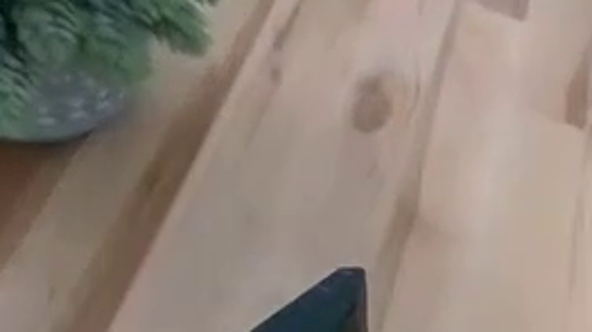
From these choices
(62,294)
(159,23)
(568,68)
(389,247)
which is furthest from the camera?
(568,68)

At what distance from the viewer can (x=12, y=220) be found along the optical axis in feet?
0.989

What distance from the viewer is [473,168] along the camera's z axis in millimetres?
348

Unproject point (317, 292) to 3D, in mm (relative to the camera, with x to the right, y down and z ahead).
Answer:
(3, 17, 97)

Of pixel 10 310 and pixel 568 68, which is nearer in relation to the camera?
pixel 10 310

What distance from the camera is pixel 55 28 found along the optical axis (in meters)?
0.237

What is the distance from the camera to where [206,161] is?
0.329 metres

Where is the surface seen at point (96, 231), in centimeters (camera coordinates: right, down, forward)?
(-7.6, 2.6, 30.4)

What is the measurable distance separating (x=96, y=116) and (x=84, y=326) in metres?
0.081

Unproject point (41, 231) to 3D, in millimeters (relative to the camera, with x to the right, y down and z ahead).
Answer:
(-94, 25, 300)

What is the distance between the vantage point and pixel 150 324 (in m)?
0.286

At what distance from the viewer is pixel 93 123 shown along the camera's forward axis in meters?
0.308

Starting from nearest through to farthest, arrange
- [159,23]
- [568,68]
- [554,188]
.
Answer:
1. [159,23]
2. [554,188]
3. [568,68]

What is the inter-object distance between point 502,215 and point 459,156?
0.036m

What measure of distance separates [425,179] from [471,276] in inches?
2.04

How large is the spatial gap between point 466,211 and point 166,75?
0.496 ft

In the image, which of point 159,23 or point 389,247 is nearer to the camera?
point 159,23

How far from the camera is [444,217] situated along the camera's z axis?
330 millimetres

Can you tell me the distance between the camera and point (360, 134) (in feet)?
1.145

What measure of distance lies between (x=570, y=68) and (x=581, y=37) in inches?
1.19

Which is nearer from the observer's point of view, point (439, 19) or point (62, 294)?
point (62, 294)

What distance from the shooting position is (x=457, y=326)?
0.302 meters

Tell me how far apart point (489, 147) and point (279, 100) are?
0.106 m
